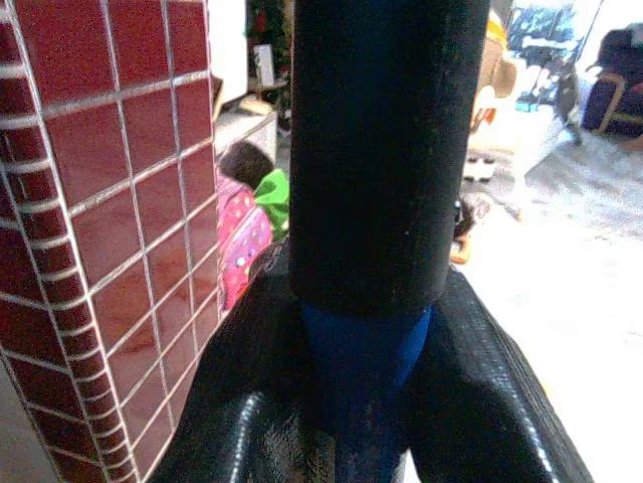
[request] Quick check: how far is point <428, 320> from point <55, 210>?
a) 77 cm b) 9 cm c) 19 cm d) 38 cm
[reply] c
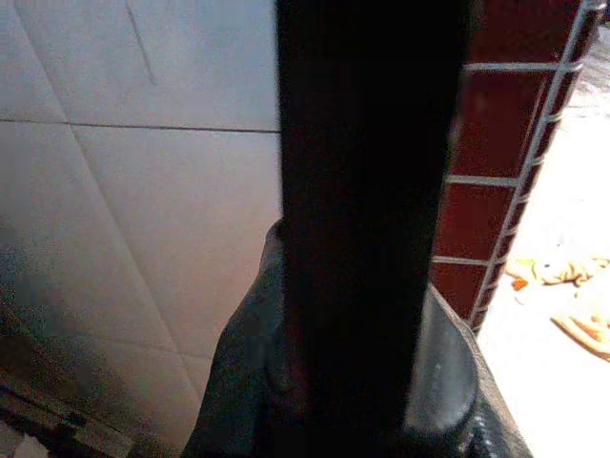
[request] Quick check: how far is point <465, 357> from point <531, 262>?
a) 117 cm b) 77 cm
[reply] a
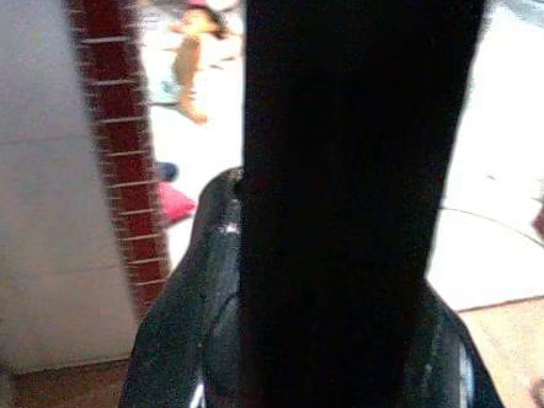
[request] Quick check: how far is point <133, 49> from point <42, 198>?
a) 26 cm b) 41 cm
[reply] a
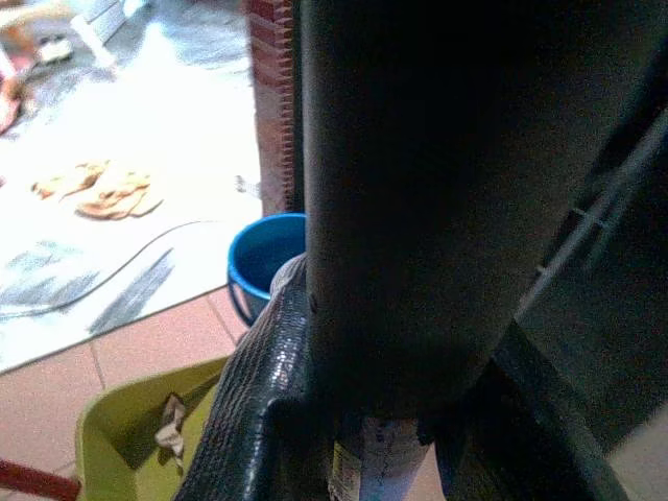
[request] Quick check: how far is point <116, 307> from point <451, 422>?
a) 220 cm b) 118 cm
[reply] b
